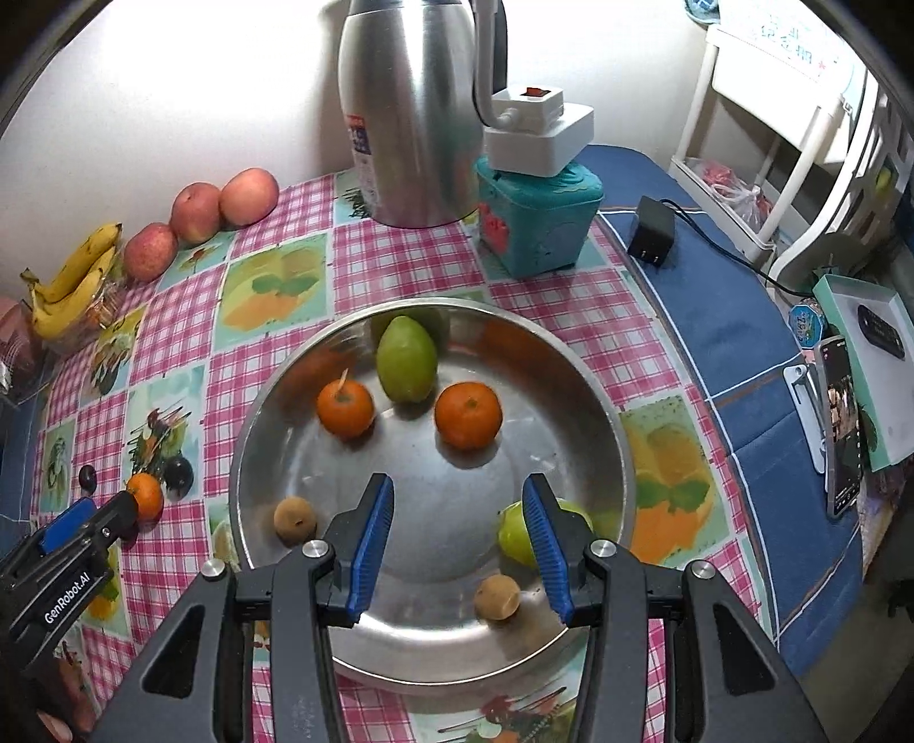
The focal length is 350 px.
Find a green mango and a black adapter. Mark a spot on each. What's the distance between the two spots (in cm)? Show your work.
Green mango: at (407, 360), depth ≈ 20.5 cm
Black adapter: at (652, 232), depth ≈ 25.5 cm
Gap in the image plane ≈ 24.0 cm
Depth gap = 25.5 - 20.5 = 5.0 cm
Distance = sqrt(gap in the image plane^2 + depth gap^2) = sqrt(24.0^2 + 5.0^2) = 24.5 cm
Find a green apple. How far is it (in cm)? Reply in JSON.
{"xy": [514, 540], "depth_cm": 16.5}
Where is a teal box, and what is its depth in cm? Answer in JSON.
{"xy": [537, 223], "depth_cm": 21.8}
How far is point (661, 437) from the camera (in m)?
0.21
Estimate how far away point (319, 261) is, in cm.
29.0
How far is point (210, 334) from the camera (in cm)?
26.2
